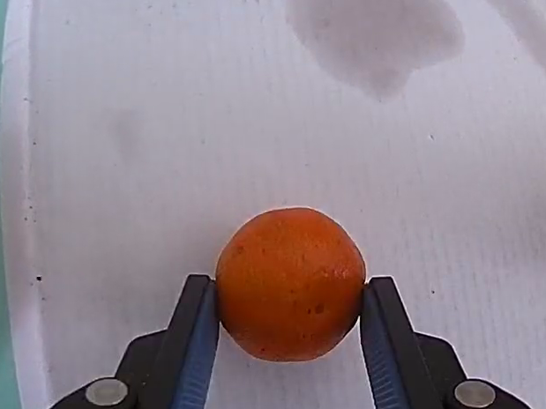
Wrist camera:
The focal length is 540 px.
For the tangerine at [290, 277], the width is 3 cm.
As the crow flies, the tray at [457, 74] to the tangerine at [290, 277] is 10 cm.
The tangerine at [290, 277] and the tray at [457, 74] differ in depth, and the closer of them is the tangerine.
